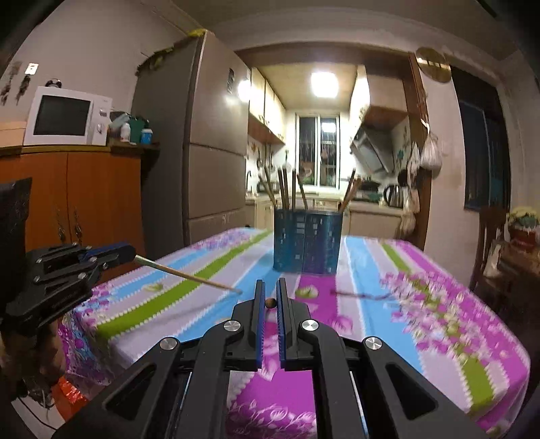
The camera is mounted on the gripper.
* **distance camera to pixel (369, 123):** 5.9 ft.
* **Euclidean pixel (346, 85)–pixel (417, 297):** 9.3 ft.
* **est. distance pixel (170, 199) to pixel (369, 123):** 6.6 ft.
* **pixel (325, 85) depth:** 7.2 ft.
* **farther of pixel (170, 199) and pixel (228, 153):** Pixel (228, 153).
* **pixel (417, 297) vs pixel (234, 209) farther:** Pixel (234, 209).
